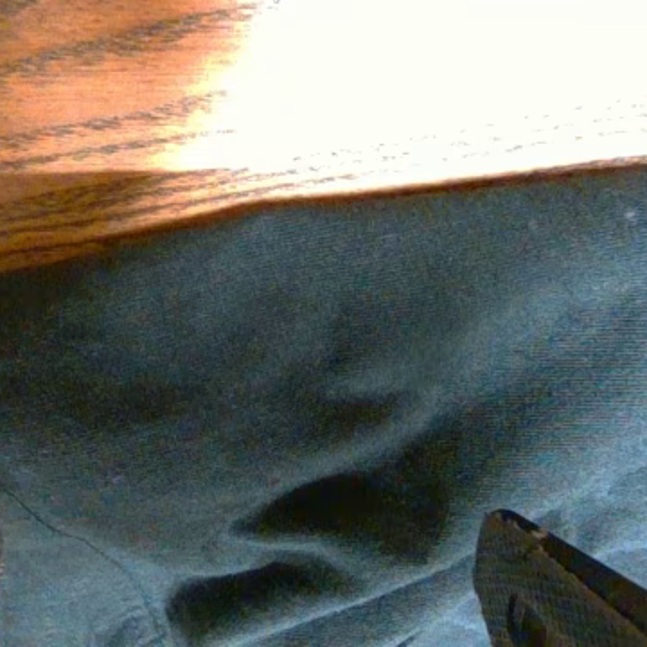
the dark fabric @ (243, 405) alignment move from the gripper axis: Right 0.002 m / up 0.005 m
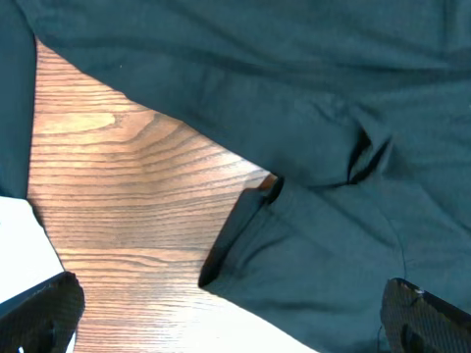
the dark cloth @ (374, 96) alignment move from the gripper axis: Right 0.120 m / up 0.015 m
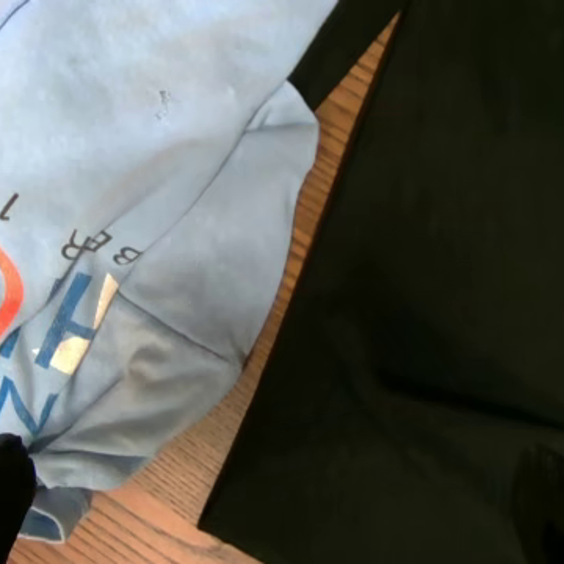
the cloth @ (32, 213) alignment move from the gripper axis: Left 0.107 m / up 0.000 m
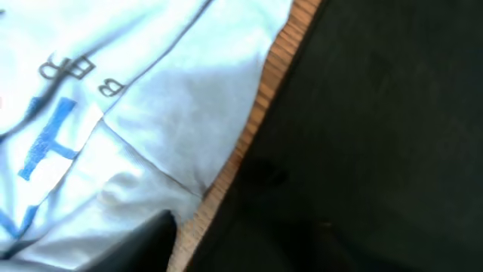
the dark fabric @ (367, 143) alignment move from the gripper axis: Right 0.069 m / up 0.010 m
